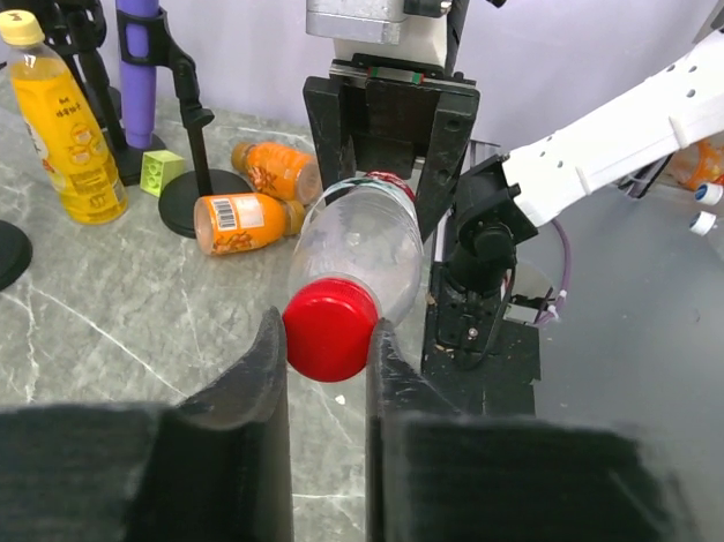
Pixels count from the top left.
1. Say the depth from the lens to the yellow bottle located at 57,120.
Around 42.4 cm.
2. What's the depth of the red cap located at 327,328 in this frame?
Around 13.8 cm.
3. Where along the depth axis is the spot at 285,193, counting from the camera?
Around 55.7 cm.
